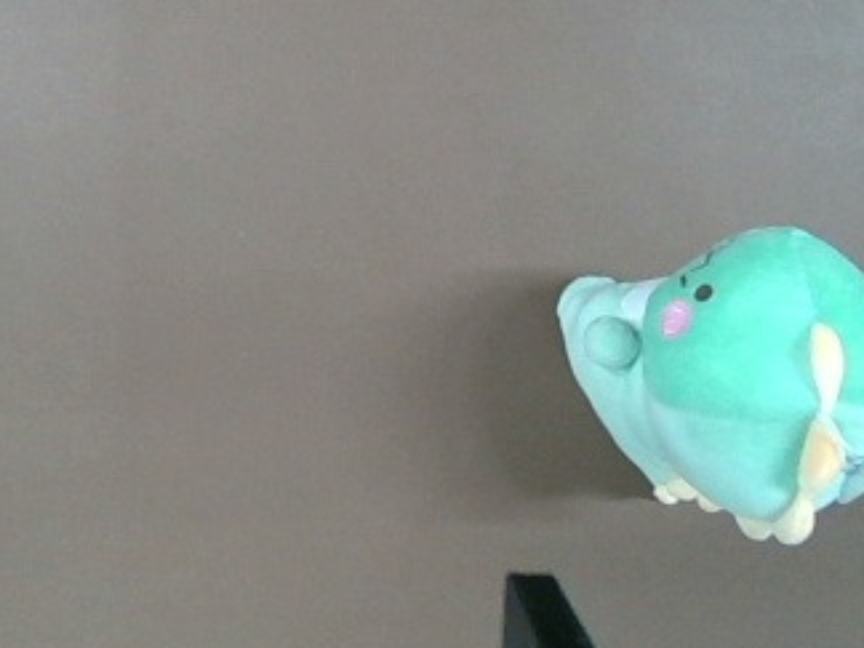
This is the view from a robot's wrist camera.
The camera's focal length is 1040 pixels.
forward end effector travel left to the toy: 249 mm
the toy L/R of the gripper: right
